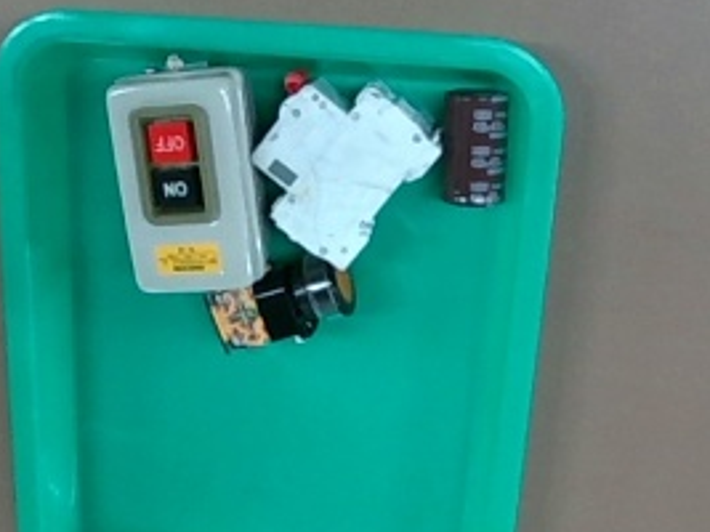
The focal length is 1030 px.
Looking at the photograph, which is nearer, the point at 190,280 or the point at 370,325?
the point at 190,280

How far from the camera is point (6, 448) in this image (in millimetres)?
571

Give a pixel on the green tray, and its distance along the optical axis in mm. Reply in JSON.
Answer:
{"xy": [283, 517], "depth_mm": 565}

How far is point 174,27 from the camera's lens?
47.2 centimetres

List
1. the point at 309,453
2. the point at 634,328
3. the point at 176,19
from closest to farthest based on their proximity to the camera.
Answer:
1. the point at 176,19
2. the point at 634,328
3. the point at 309,453

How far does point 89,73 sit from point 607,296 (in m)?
0.275

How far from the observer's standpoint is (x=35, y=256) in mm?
509

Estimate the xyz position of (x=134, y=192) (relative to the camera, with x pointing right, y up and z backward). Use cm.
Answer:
(-9.9, 3.3, -46.5)

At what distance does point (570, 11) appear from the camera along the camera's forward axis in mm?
473

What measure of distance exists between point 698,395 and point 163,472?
0.287 m

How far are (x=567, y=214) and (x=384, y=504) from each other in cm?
18.5

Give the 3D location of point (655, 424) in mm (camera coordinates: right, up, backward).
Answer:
(155, -82, -528)

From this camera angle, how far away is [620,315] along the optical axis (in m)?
0.513

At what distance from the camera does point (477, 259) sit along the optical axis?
1.672 ft

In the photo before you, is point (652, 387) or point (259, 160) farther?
point (652, 387)

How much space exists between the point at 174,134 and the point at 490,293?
0.173m

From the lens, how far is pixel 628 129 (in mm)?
486

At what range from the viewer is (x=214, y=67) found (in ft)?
1.530
